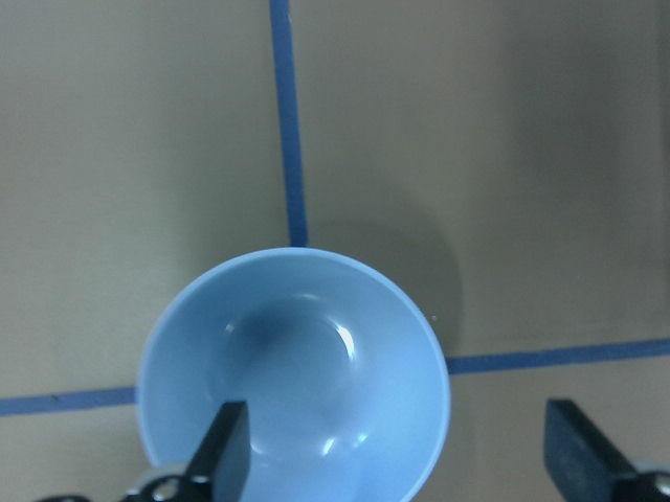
point-to-point distance the surface at [83, 82]–the surface at [314, 453]	228 mm
the surface at [619, 194] range from camera	266 mm
the surface at [83, 82] camera depth	249 mm
the surface at [423, 277] distance from lens	268 mm
